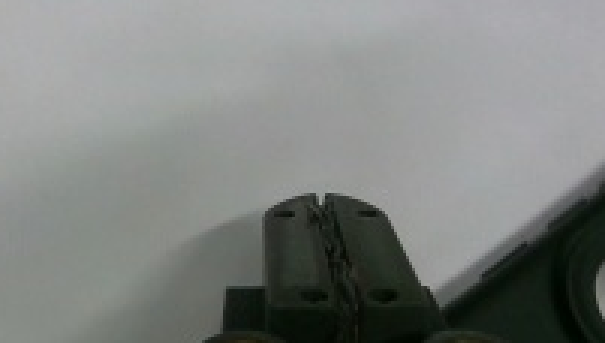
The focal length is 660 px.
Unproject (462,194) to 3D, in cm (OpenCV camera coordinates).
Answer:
(2.9, 0.4, 12.2)

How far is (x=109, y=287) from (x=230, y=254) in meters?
0.021

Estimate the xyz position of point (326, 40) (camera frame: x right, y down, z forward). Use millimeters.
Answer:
(4, -26, 135)

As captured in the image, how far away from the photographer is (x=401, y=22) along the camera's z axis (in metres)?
0.139

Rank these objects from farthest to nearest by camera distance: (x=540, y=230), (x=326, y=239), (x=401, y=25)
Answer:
(x=401, y=25), (x=540, y=230), (x=326, y=239)

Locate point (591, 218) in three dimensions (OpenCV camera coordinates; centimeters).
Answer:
(4.4, 0.7, 10.4)

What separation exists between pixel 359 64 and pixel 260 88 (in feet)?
0.068

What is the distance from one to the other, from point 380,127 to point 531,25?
0.042m

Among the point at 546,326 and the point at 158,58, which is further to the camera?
the point at 158,58

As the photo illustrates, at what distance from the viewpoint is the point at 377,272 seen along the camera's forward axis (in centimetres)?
8.1

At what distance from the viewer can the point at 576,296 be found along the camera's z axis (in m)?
0.097

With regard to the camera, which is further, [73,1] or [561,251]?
[73,1]

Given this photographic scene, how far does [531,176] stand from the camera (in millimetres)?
125

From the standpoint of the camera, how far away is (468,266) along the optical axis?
10.7cm

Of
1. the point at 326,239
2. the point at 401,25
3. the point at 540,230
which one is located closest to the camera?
the point at 326,239

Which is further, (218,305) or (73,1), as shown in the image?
(73,1)

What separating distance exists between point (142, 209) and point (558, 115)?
0.269ft

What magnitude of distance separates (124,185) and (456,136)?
0.205 ft

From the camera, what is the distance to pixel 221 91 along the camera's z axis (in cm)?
12.7

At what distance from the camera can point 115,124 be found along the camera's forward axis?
0.121m

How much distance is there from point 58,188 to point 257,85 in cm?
4.2

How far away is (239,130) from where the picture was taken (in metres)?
0.123

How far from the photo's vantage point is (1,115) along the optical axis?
119mm
